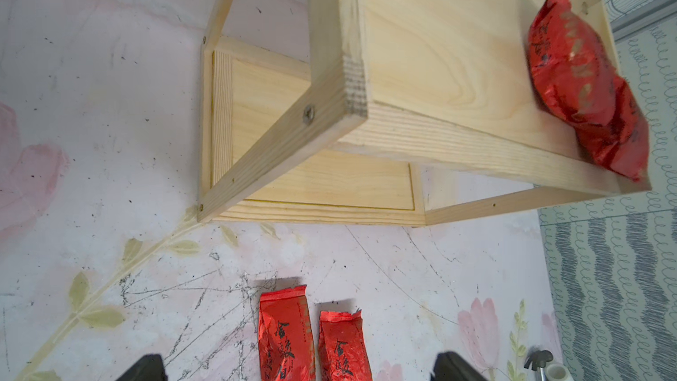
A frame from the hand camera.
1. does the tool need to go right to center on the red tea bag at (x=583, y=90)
yes
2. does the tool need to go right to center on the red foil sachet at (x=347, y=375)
yes
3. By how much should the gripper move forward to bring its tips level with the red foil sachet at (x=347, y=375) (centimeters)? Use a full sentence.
The forward offset of the red foil sachet at (x=347, y=375) from the gripper's fingertips along the gripper's pointing direction is 13.2 centimetres.
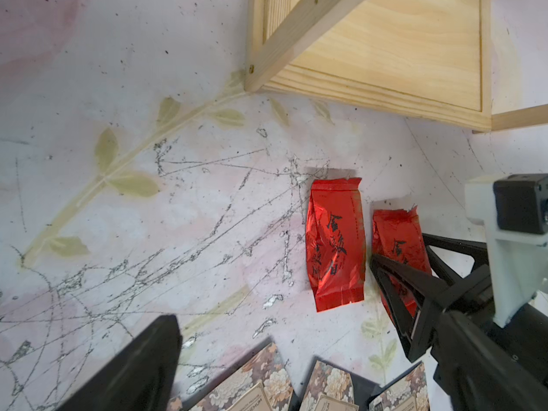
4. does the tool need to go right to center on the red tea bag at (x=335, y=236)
yes
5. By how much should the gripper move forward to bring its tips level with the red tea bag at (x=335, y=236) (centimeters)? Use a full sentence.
The forward offset of the red tea bag at (x=335, y=236) from the gripper's fingertips along the gripper's pointing direction is 12.9 centimetres.
